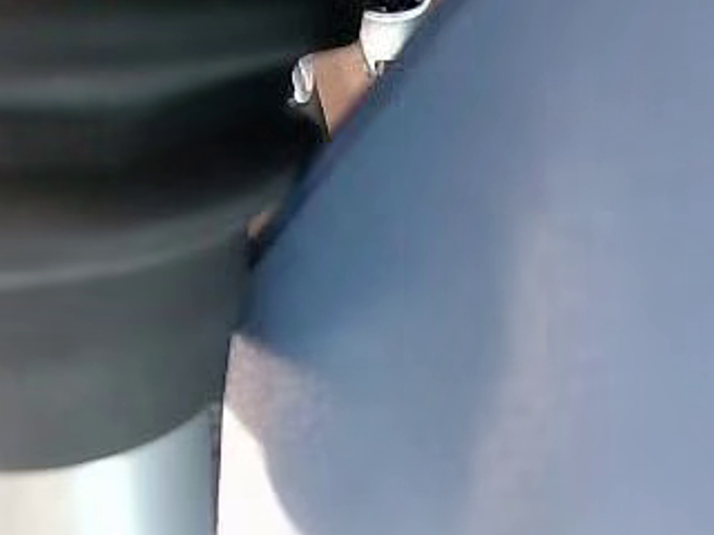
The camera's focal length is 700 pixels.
Camera-to-spot at pixel (x=476, y=183) range (centimetres)?
Around 6.7 centimeters

Camera-to-spot at pixel (x=596, y=199) range (centimetres)?
Around 6.2 centimeters

Camera-to-spot at pixel (x=262, y=322) range (centimetres)?
Around 9.2 centimeters

Camera-to-spot at pixel (x=487, y=119) range (centimetres)?
Around 6.5 centimeters

